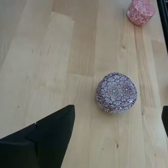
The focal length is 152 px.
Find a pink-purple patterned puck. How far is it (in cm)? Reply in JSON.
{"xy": [116, 92], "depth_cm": 23.1}
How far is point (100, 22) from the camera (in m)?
0.340
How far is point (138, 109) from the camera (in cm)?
28.1
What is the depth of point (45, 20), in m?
0.290
